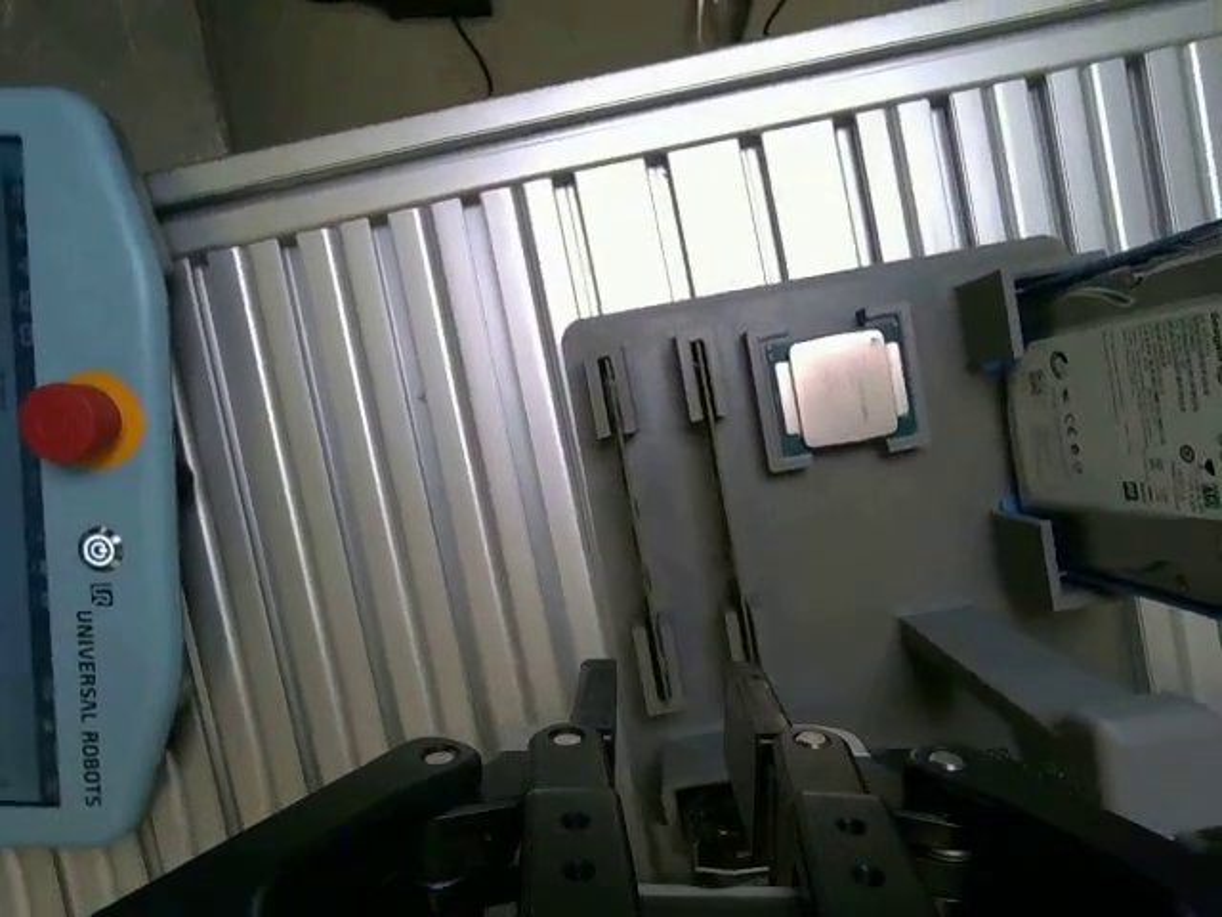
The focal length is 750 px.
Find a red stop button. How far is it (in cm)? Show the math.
Position in the image: (69, 421)
Endpoints: (70, 384), (70, 463)
Size in the image = 463 − 384 = 79 px
True size ≈ 2.8 cm
Distance from the camera = focal length × true size ÷ size in the image = 750 × 2.8 ÷ 79 = 26.6 cm
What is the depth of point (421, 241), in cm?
32.0
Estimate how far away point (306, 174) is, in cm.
31.8
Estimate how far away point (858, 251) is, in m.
0.31
